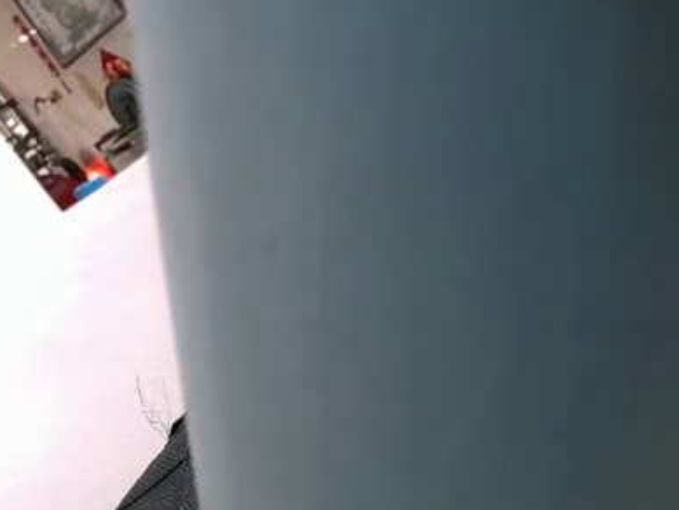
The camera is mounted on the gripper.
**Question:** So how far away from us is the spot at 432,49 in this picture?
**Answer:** Along the camera's viewing axis, the spot at 432,49 is 4.8 centimetres out.

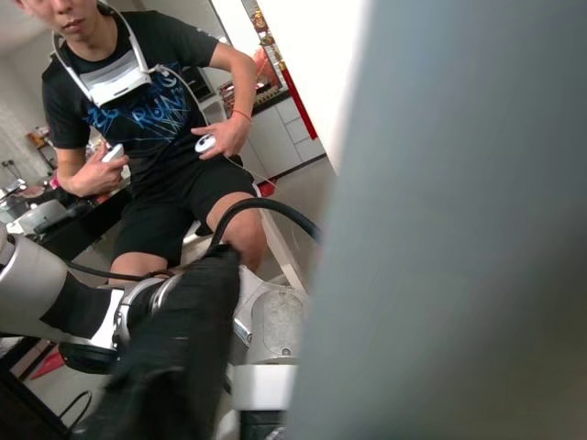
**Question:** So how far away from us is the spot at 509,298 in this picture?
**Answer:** Along the camera's viewing axis, the spot at 509,298 is 8.2 centimetres out.

